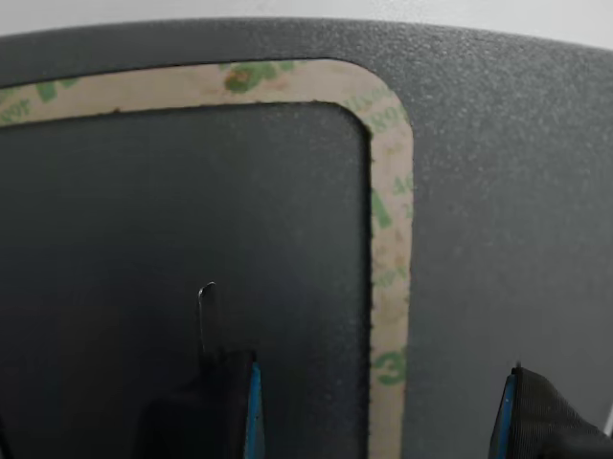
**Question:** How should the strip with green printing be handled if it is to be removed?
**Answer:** Lift one edge gently and peel it away slowly, so that it does not tear.

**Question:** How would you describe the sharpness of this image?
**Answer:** Somewhat soft and slightly blurry.

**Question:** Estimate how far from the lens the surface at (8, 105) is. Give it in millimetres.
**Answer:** 152 millimeters

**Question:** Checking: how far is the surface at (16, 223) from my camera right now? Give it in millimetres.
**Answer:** 166 millimeters

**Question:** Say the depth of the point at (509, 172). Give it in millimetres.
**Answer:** 168 millimeters

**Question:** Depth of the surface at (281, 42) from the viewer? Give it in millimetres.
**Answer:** 154 millimeters

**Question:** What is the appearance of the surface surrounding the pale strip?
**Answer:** It is a dark grey surface with a slightly speckled texture.

